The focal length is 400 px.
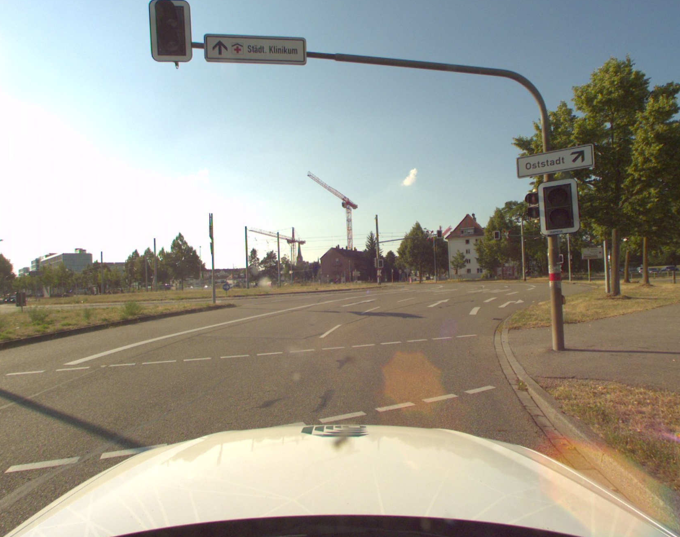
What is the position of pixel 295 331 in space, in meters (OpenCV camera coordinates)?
(-1.29, 1.78, 11.23)

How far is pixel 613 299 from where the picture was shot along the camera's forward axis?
55.2ft

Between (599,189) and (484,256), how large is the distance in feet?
201

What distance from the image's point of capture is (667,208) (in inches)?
893

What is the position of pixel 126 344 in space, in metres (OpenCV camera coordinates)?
(-5.18, 1.82, 9.35)

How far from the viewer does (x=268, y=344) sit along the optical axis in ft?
29.9

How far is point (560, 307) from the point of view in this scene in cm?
1518

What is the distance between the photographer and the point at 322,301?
78.6 ft

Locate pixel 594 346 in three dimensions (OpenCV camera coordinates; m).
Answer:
(4.88, 1.48, 7.72)

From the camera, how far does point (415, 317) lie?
47.6ft

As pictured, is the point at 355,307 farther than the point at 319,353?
Yes

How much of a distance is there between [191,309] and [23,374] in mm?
12011

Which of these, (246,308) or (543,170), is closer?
(543,170)

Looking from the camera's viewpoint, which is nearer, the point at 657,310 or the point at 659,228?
the point at 657,310

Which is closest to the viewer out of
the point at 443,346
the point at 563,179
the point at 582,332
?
the point at 443,346

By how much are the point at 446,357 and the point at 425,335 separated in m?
2.74

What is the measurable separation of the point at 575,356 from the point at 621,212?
45.2 ft

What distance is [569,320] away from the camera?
1115cm

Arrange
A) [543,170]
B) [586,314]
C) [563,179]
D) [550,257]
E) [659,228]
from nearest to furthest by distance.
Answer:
[543,170] → [586,314] → [563,179] → [659,228] → [550,257]

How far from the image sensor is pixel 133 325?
13559 mm

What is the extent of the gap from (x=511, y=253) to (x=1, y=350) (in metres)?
60.8

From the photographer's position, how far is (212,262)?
21237 millimetres

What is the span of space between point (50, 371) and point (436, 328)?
9046mm
